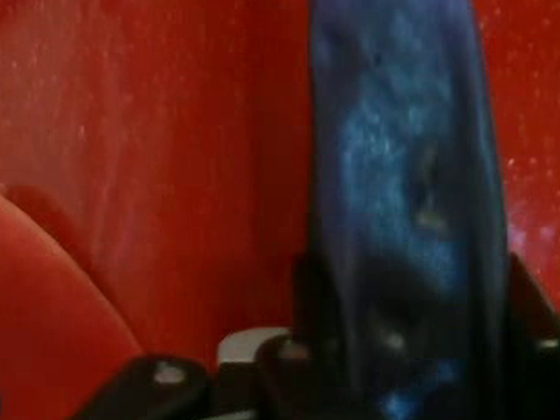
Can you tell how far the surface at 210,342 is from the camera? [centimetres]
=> 24.5 centimetres
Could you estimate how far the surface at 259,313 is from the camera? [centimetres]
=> 24.5 centimetres
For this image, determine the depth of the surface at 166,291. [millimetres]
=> 246 millimetres
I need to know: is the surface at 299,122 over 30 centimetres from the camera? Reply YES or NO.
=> NO
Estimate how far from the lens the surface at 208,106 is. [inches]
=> 9.7 inches
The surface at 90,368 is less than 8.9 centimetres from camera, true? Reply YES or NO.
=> NO
